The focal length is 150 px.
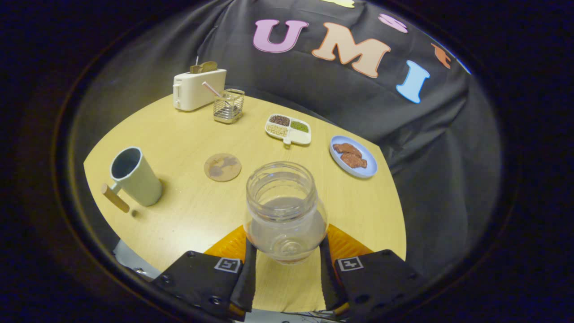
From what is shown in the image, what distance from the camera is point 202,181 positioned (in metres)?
0.28

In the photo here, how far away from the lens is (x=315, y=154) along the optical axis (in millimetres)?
441

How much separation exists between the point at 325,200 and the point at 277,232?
268 mm

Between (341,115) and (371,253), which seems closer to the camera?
(371,253)

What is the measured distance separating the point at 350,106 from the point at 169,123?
0.81 metres

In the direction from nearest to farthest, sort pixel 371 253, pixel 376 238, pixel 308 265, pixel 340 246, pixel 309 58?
pixel 371 253, pixel 340 246, pixel 308 265, pixel 376 238, pixel 309 58

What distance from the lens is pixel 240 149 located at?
14.63 inches

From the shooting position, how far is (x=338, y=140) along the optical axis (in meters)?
0.52

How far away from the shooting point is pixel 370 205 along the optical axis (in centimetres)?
35.7

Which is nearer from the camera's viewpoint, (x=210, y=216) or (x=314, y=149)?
(x=210, y=216)

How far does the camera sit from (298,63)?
554mm

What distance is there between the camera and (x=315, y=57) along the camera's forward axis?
0.51m

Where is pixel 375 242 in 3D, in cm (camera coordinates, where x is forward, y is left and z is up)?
(27.8, -21.3, -21.9)

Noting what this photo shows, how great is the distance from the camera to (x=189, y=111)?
1.425 feet

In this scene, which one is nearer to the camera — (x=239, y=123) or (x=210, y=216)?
(x=210, y=216)

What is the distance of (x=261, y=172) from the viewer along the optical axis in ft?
0.29

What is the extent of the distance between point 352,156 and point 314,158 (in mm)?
150

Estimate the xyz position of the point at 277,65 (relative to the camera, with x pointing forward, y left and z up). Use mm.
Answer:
(589, 66, 603)

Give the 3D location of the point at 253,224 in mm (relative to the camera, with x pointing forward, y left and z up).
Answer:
(92, 26, -46)

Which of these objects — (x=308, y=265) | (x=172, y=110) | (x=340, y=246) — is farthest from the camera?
(x=172, y=110)

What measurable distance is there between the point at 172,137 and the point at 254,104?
0.38 m

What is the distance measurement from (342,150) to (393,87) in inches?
19.62

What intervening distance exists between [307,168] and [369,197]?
20.8 cm
